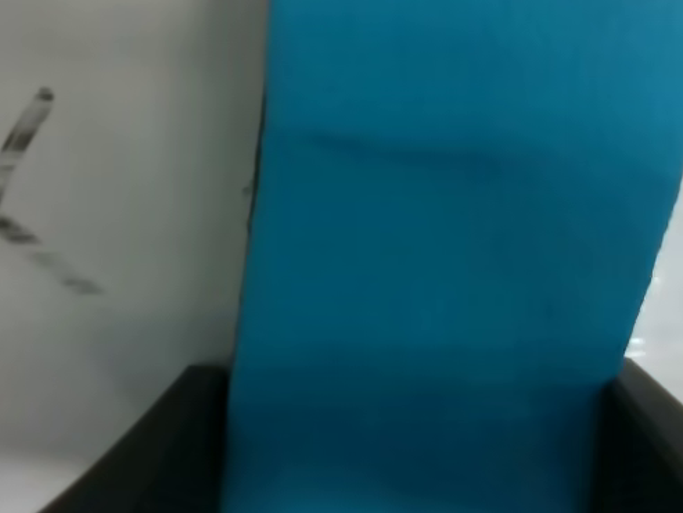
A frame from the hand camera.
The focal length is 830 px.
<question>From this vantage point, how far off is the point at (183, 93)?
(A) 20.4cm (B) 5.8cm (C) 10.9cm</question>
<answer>(C)</answer>
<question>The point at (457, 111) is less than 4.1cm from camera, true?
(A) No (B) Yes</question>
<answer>(A)</answer>
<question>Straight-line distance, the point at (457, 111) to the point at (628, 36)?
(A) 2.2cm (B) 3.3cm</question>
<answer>(A)</answer>
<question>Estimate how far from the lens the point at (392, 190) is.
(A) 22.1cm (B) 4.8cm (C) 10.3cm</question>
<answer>(C)</answer>
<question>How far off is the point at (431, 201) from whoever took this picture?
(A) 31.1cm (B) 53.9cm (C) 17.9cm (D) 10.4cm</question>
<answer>(D)</answer>
